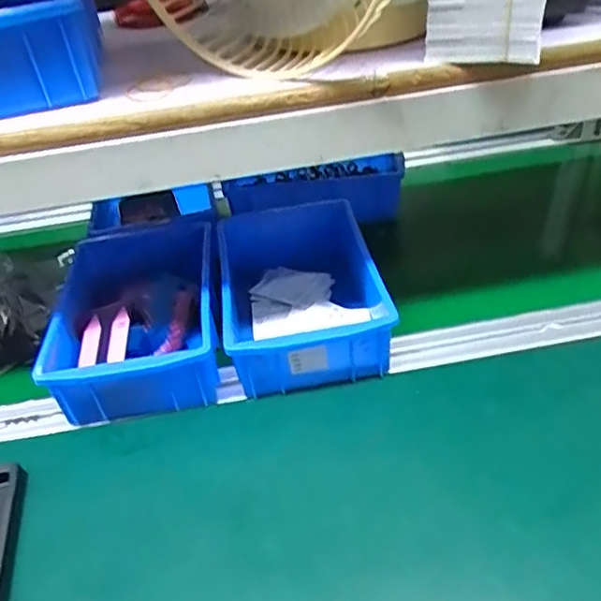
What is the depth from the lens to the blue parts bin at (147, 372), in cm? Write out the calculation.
Edges: (126, 231), (124, 418)
Physical span across the view ≈ 16.6 cm
Span in pixels = sqrt((126 - 124)^2 + (418 - 231)^2) = 187 px
Focal length ≈ 610 px
Distance = focal length * physical span / span in pixels = 610 * 16.6 / 187 = 54.1 cm
